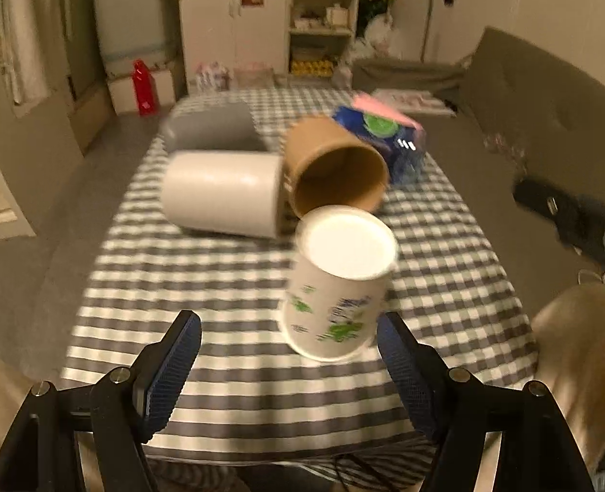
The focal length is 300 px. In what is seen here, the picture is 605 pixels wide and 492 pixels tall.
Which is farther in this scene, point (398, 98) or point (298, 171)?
point (398, 98)

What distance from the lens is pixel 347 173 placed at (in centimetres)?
30.4

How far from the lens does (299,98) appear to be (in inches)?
19.59

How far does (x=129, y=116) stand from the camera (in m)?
1.591

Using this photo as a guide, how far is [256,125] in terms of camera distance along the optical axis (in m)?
0.413

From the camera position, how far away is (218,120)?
289mm

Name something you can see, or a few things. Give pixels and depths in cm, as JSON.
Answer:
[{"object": "grey cup", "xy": [213, 127], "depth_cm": 28.6}, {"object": "white cup", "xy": [222, 192], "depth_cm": 21.7}, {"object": "checked tablecloth", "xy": [222, 284], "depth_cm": 22.4}, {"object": "brown paper cup", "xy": [333, 168], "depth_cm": 31.4}]

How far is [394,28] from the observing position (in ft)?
5.431

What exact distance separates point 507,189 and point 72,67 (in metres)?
2.085

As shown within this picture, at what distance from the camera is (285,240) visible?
0.853 feet

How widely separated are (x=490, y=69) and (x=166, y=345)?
4.515 feet

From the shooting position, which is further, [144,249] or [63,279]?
[63,279]

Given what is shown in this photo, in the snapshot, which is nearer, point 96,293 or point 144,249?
point 96,293

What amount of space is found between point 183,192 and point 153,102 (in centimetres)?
186.5

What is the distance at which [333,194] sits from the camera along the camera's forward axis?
0.300 meters

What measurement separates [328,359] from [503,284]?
0.599 feet

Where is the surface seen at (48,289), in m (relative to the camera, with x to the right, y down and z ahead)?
(-0.857, 0.155, 0.724)

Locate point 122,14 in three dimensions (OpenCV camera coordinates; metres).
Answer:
(-1.080, -1.411, 1.140)
